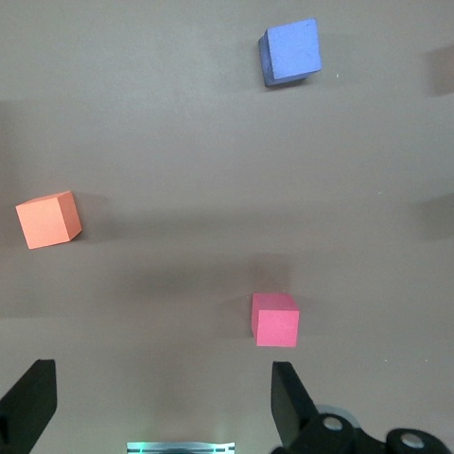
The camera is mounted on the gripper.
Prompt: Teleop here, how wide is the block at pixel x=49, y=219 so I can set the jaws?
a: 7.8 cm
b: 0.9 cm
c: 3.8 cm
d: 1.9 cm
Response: a

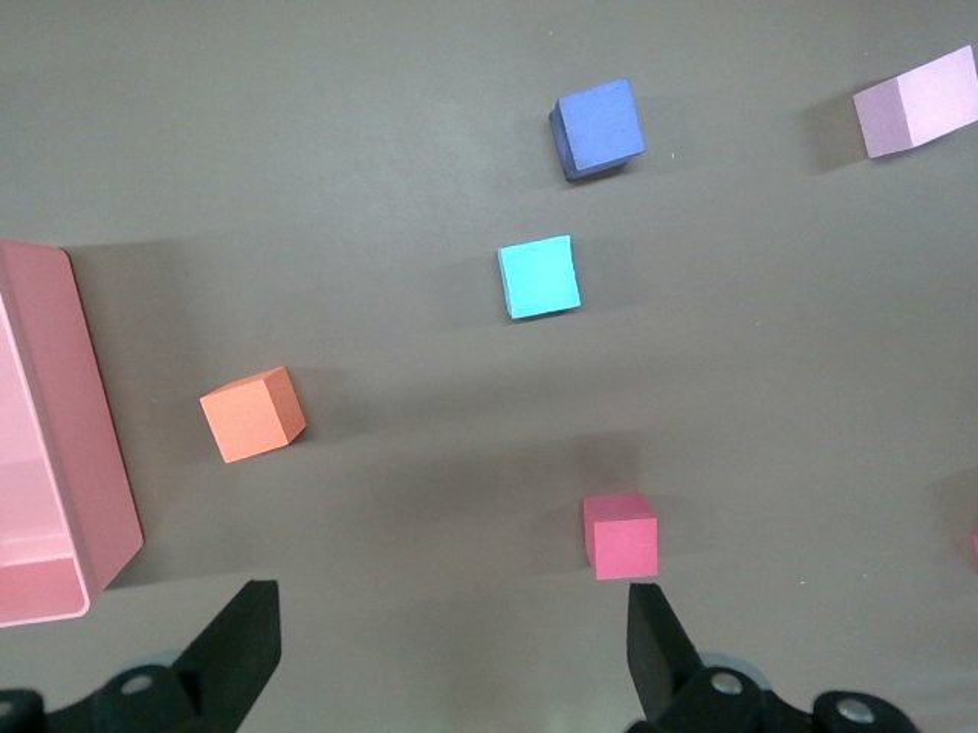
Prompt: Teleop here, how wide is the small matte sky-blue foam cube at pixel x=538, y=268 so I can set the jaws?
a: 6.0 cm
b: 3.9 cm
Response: a

